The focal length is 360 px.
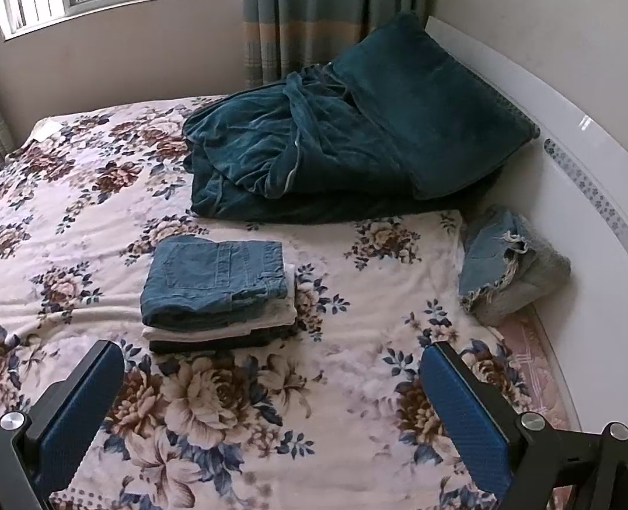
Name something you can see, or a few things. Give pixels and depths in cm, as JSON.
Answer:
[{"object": "folded blue jeans", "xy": [216, 279], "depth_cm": 66.0}]

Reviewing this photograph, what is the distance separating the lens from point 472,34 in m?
1.083

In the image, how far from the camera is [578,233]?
70.8 centimetres

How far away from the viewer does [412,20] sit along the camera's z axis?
1029 mm

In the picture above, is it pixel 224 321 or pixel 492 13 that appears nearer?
pixel 224 321

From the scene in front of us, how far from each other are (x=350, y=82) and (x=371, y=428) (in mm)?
1012

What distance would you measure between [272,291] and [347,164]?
1.387 feet

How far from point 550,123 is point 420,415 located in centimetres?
80.8

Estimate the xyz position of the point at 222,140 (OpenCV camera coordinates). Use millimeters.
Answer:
(-280, -353, 1044)

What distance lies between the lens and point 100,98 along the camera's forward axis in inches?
60.54

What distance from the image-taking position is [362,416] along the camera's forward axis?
2.022 feet

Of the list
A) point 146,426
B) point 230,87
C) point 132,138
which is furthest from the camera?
point 230,87

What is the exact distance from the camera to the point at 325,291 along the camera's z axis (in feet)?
2.664

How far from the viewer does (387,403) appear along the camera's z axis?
0.635m

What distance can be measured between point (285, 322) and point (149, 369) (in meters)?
0.291

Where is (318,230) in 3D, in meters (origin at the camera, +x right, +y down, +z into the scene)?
(0.012, -0.063, 0.937)

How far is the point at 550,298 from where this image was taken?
0.783 m

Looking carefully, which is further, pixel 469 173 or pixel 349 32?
pixel 349 32
